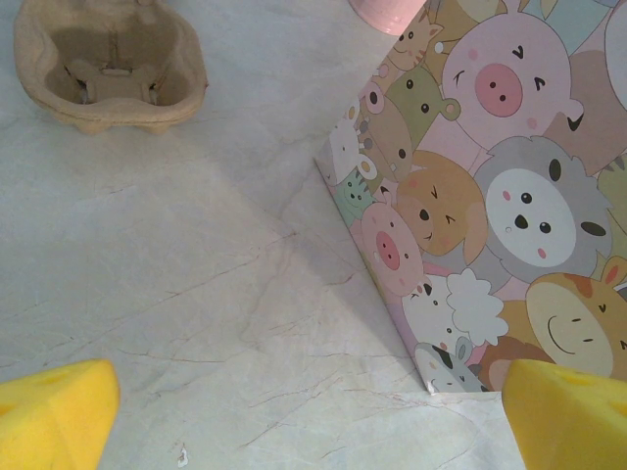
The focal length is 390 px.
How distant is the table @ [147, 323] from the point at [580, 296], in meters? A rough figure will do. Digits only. 0.23
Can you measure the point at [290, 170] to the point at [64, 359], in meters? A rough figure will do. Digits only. 0.20
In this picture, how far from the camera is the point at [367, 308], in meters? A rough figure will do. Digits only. 0.29
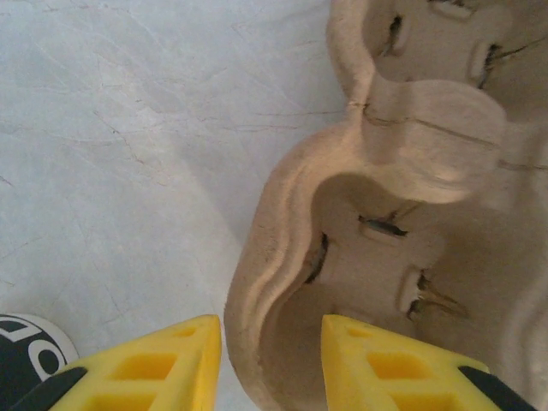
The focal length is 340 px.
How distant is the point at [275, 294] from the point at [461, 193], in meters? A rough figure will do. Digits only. 0.07
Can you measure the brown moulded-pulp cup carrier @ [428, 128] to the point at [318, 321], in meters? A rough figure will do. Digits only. 0.09
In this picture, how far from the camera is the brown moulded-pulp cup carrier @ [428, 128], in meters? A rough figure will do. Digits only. 0.11
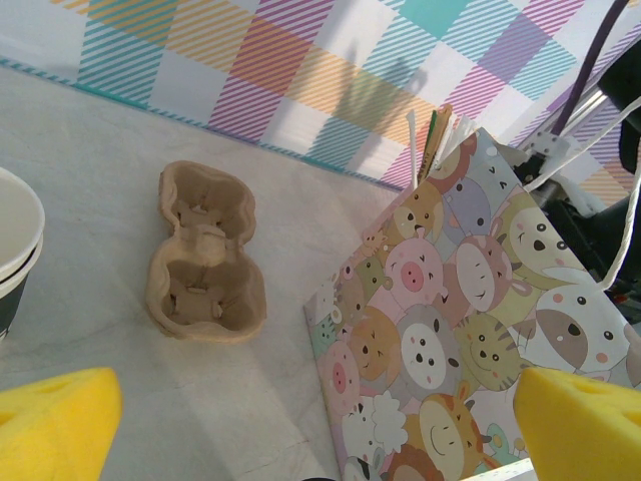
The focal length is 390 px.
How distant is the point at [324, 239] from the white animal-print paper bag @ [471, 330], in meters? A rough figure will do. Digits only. 0.31
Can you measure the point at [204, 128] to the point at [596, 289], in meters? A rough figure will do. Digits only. 0.55
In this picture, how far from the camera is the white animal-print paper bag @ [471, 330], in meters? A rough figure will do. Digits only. 0.27
